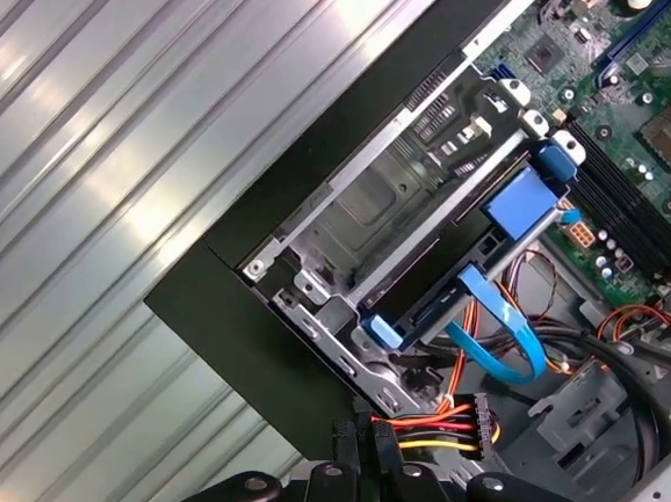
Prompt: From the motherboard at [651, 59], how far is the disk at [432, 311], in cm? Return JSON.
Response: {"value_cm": 28.1}

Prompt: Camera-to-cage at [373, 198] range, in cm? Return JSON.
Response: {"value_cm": 35.4}

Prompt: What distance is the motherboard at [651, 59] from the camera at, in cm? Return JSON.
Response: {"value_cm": 33.5}

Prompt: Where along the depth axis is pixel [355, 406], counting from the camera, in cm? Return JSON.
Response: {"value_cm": 18.6}

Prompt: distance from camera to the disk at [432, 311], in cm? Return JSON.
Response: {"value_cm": 21.0}

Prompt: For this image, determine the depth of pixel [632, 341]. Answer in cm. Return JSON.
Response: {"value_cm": 32.6}

